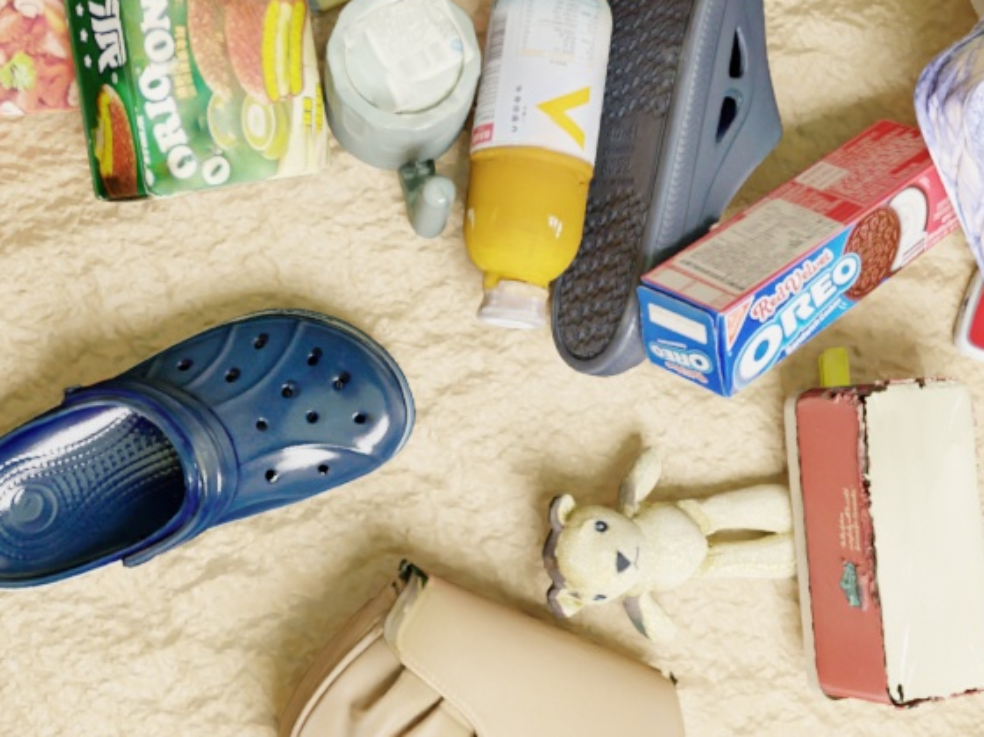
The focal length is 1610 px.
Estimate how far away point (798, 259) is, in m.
0.823
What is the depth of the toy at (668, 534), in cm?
86.4
